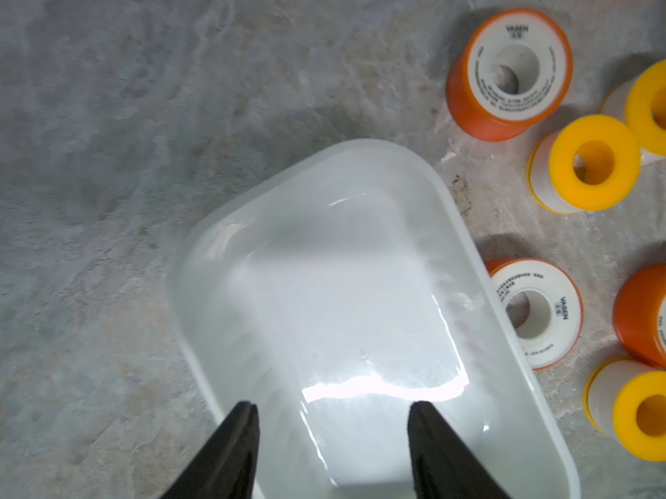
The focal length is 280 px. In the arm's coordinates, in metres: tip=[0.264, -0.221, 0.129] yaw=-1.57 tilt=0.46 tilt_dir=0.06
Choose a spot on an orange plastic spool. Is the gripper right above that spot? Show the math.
Orange plastic spool: at (661, 307)
Spot straight below the gripper: (338, 322)
Gap right in the picture ~ 0.214 m
Gap up in the picture ~ 0.015 m
Picture right, in the arm's axes = (cos(yaw), sin(yaw)) = (cos(-1.57), sin(-1.57)) = (0.001, -1.000)
Picture up, in the arm's axes = (-sin(yaw), cos(yaw)) = (1.000, 0.001)
Move = gap right * picture right + gap up * picture up = 0.214 * (0.001, -1.000) + 0.015 * (1.000, 0.001) = (0.015, -0.214) m
Goal = tip + move = (0.264, -0.221) + (0.015, -0.214) = (0.279, -0.435) m
Distance to move = sqrt(0.015**2 + (-0.214)**2) = 0.215 m
Lined up (within 0.02 m)? 0.215 >= 0.02, so no
